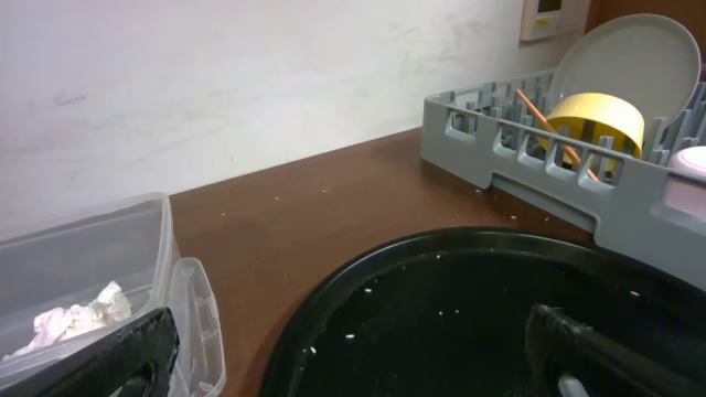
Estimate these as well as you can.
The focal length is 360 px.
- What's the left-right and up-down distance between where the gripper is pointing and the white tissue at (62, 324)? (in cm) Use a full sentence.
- You point straight at the white tissue at (62, 324) after moving 24 centimeters left and 15 centimeters down.
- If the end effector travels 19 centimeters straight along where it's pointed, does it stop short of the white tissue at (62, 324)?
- no
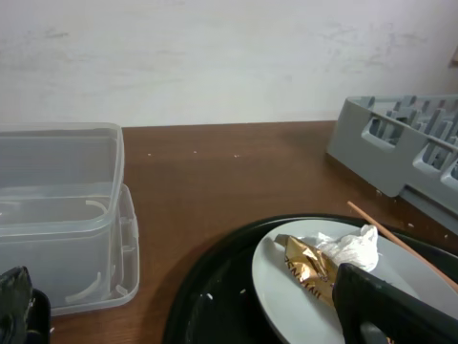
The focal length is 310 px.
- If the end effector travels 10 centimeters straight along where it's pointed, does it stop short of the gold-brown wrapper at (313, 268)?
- yes
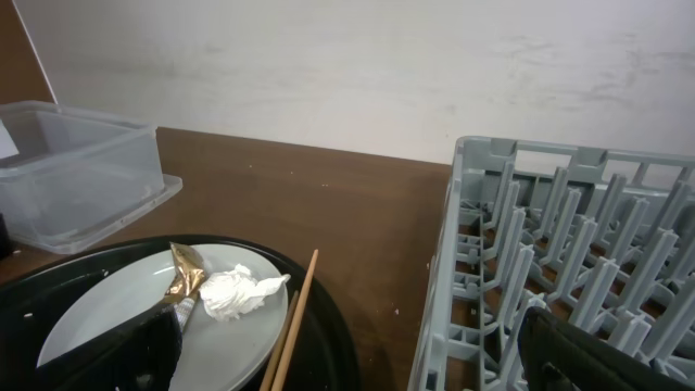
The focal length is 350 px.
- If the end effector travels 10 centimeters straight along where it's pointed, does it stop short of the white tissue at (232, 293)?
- yes
